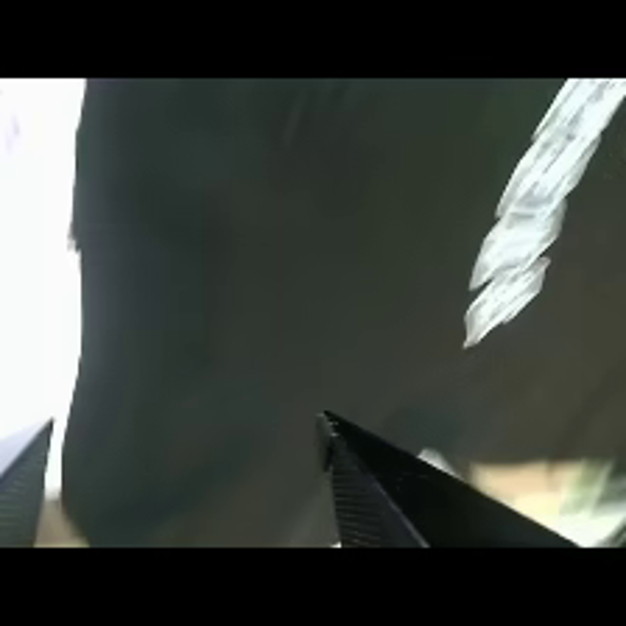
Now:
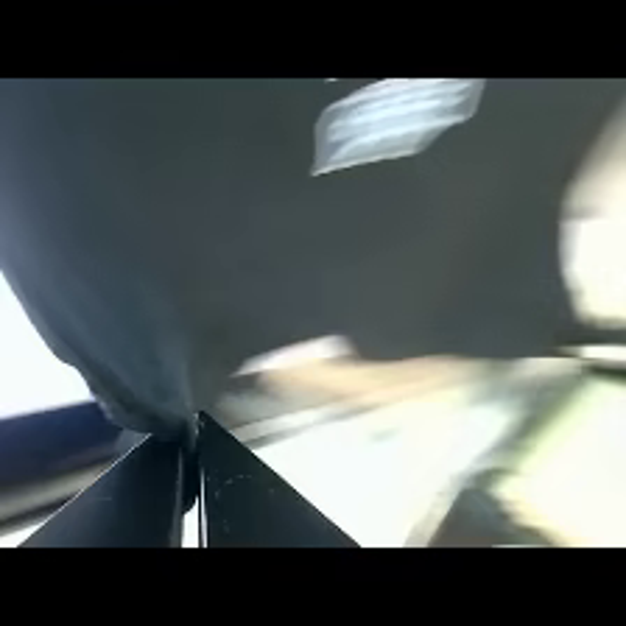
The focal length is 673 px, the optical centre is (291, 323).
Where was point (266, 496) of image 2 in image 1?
on the gripper
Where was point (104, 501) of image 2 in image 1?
on the gripper
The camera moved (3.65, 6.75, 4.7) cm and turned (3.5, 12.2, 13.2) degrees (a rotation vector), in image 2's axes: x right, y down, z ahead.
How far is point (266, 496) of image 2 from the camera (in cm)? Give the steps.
In image 1: it moves with the camera, so can't triangulate
Depth ≈ 11.5 cm
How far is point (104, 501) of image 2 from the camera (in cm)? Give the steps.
In image 1: it moves with the camera, so can't triangulate
Depth ≈ 11.2 cm
